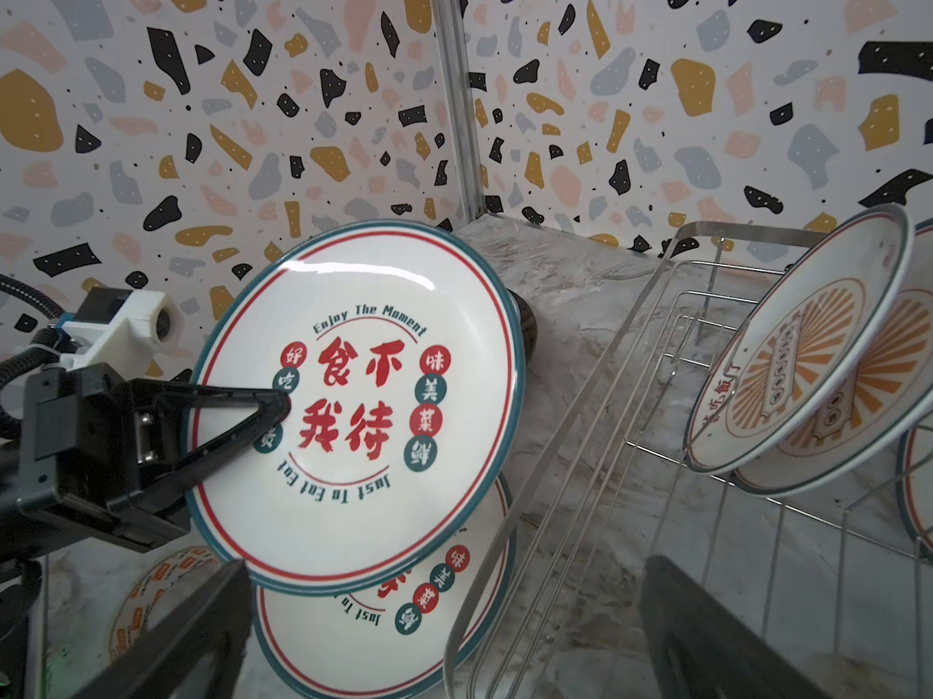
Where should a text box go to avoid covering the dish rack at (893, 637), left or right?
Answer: left
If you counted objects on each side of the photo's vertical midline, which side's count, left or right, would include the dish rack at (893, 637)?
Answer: right
